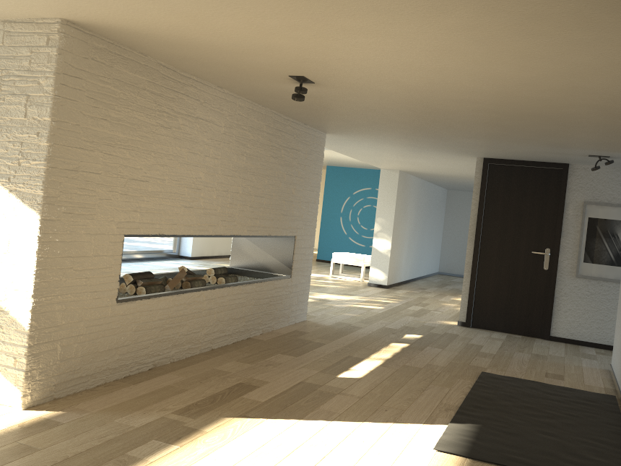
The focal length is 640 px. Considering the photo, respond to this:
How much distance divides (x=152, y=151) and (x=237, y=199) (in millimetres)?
1183

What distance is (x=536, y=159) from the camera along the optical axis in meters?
6.86

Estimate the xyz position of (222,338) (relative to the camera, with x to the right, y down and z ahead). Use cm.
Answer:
(-69, 83, 507)

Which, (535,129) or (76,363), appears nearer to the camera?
(76,363)

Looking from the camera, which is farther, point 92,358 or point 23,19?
point 92,358

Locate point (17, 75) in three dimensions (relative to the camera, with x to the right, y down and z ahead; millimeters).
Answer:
(-1486, -800, 3275)

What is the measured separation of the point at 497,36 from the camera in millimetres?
2658

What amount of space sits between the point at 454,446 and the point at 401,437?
0.91 ft

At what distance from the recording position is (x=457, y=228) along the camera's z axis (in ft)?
47.6

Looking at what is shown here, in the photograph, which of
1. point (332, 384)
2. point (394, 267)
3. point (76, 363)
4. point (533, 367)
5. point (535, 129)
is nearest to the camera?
point (76, 363)

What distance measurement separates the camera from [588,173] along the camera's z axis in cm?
685

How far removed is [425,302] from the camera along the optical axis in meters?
9.24

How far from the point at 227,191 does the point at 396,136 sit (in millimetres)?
2082

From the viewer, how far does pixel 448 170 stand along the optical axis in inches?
375

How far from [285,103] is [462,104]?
1.45 m

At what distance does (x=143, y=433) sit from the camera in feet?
10.2

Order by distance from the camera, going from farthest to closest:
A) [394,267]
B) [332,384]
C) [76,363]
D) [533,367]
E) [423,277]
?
[423,277], [394,267], [533,367], [332,384], [76,363]

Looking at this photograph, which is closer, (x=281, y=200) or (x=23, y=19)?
(x=23, y=19)

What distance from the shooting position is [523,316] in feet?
23.4

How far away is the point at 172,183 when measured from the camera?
13.8 feet

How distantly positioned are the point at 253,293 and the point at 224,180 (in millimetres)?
1138

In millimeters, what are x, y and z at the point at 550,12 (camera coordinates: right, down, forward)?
(877, -804, 2301)

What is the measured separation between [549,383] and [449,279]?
8743mm
